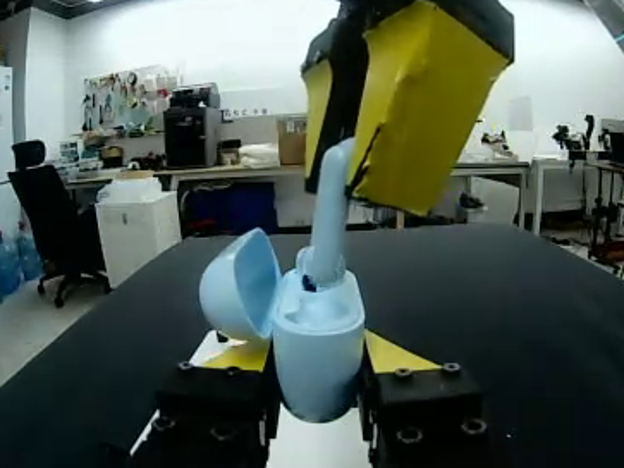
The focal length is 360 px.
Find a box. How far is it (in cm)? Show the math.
Position in the image: (289, 126)
Endpoints: (292, 117), (292, 164)
Span in pixels = 164 - 117 = 47 px
Actual span ≈ 32.3 cm
Depth = focal length * actual span / span in pixels = 360 * 32.3 / 47 = 247.4 cm
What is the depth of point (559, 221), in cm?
317.6
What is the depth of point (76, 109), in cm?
305.2
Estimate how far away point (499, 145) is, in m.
2.344
